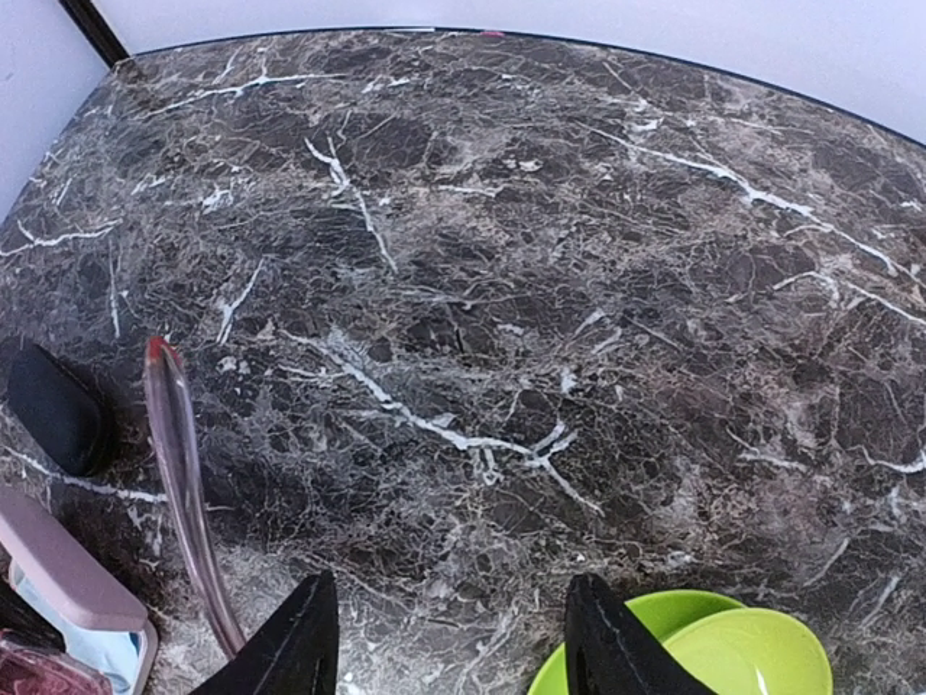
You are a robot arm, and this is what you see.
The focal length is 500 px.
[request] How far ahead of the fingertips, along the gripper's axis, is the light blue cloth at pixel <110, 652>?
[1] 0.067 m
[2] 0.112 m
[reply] [1]
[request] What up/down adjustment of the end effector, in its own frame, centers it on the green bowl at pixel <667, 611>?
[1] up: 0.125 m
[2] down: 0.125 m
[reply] [2]
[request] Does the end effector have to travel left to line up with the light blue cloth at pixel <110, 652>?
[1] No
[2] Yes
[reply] [2]
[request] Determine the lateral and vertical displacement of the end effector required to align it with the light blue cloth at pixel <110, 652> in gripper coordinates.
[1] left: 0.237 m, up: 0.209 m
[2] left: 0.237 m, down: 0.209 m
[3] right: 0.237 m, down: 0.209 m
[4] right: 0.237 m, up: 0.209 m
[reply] [2]
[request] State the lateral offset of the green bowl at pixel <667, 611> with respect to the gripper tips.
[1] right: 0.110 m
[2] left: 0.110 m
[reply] [1]
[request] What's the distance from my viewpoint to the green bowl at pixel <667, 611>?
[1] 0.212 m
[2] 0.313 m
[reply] [1]
